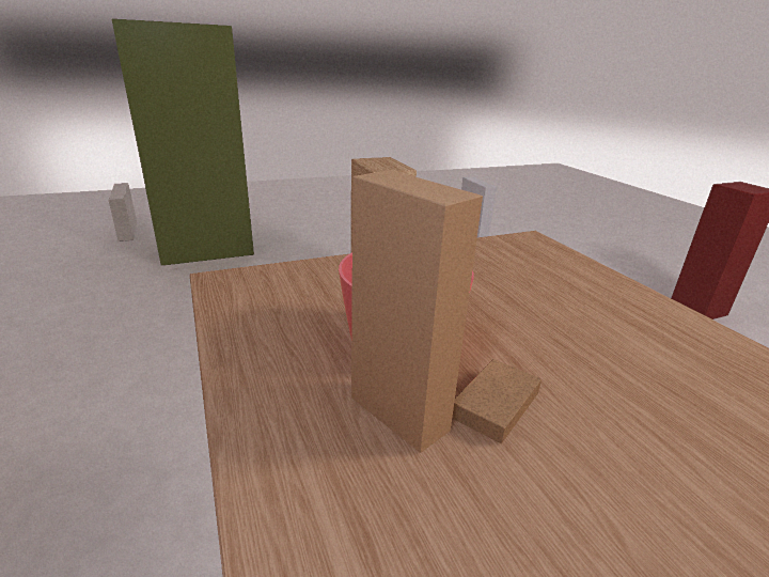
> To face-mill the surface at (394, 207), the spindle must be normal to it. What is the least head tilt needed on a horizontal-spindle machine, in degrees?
About 0°.
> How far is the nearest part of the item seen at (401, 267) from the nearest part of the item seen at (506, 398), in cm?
About 1.5 cm.
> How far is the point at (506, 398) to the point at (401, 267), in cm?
About 20.0 cm.
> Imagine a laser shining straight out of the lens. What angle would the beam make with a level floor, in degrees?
About 27°.
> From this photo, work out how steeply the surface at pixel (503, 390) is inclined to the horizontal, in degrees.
About 0°.
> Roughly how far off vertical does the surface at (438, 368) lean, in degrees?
About 0°.
